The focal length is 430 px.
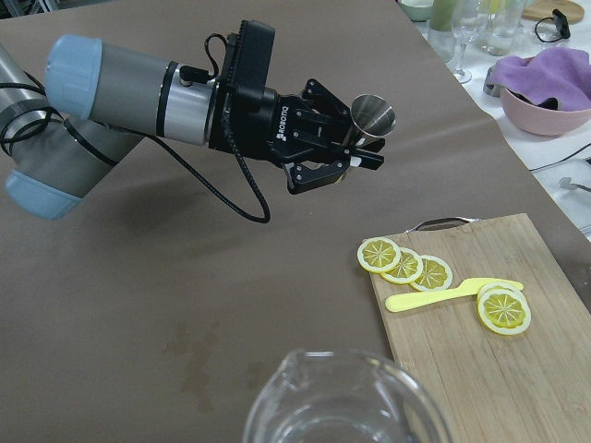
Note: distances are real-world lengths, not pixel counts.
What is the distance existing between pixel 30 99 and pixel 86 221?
0.937 ft

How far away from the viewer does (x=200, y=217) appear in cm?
68.0

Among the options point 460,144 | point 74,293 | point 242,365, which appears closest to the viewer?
point 242,365

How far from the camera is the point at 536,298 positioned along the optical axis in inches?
20.56

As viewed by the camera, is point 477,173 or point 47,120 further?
point 477,173

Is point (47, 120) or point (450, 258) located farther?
point (450, 258)

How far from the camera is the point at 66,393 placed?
0.515m

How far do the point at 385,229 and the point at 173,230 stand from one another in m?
0.327

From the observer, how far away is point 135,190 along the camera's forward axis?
28.82 inches

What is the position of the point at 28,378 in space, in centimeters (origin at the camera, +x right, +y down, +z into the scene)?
(-33.5, 19.8, 53.1)

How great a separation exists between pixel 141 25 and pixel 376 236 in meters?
0.910

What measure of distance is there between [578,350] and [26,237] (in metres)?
0.788

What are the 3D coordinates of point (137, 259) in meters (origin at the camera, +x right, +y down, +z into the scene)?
(-0.238, 0.059, 0.637)

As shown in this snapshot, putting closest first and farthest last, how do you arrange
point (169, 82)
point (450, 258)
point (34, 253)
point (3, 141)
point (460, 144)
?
point (169, 82)
point (3, 141)
point (450, 258)
point (34, 253)
point (460, 144)

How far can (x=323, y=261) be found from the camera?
1.987 ft

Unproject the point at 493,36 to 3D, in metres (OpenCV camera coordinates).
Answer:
(0.493, -0.460, 1.067)

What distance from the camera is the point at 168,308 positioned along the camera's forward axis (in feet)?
1.900

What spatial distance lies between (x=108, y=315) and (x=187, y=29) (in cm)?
80.9

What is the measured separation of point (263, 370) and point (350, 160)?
271 millimetres

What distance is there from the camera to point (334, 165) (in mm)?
435

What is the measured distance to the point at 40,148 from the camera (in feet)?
1.462

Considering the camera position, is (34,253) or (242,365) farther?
(34,253)

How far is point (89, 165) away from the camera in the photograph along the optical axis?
0.456 metres
